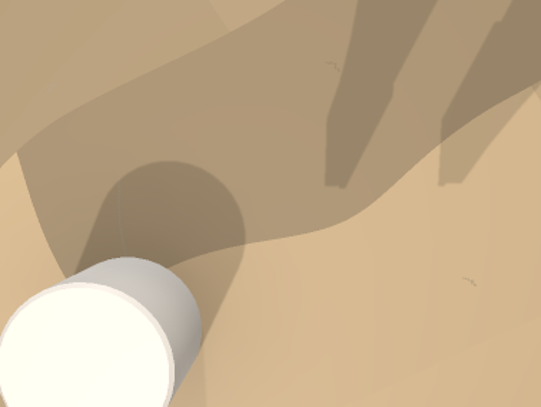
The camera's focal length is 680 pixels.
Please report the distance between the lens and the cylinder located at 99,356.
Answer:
From the lens, the cylinder located at 99,356 is about 16.5 cm away.
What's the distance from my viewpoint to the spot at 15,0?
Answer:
The spot at 15,0 sits 20.4 cm from the camera.
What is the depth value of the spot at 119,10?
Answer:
The spot at 119,10 has a depth from the camera of 20.2 cm.
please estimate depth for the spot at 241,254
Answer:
From where the picture was taken, the spot at 241,254 is about 20.5 cm away.
